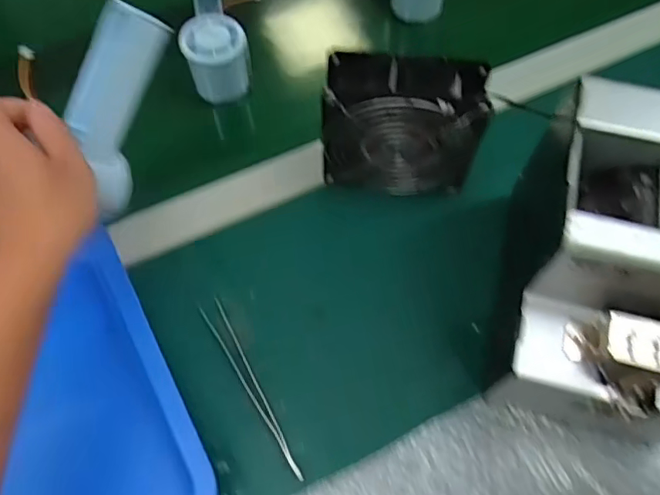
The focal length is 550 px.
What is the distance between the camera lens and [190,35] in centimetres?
49.1

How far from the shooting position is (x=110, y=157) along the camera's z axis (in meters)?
0.379

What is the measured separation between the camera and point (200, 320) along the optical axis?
41.9 centimetres

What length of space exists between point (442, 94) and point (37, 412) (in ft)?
1.205

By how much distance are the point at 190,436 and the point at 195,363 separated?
2.37 inches

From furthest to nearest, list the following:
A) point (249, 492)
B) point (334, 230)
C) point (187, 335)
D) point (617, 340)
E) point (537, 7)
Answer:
point (537, 7) → point (334, 230) → point (187, 335) → point (249, 492) → point (617, 340)

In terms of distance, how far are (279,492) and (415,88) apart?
288 mm

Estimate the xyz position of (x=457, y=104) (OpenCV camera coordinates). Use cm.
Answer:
(8.9, -9.9, 38.2)

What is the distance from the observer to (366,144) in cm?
42.0

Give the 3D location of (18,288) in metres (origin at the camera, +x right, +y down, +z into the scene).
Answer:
(-0.162, 0.022, 0.286)

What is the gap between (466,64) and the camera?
389 mm

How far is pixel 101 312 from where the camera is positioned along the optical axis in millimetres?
429

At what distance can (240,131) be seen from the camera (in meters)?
0.555

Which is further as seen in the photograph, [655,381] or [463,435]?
[463,435]

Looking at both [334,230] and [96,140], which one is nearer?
[96,140]

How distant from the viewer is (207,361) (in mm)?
403

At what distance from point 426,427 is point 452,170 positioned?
20.4cm

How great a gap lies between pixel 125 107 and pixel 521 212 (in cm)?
30.9

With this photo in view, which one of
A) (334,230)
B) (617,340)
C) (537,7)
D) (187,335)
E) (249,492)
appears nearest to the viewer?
(617,340)

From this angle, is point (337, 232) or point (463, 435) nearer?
point (463, 435)

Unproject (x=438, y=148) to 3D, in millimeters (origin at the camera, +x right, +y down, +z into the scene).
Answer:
(83, -76, 423)

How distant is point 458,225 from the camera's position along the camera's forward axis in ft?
1.565

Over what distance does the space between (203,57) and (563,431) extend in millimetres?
414
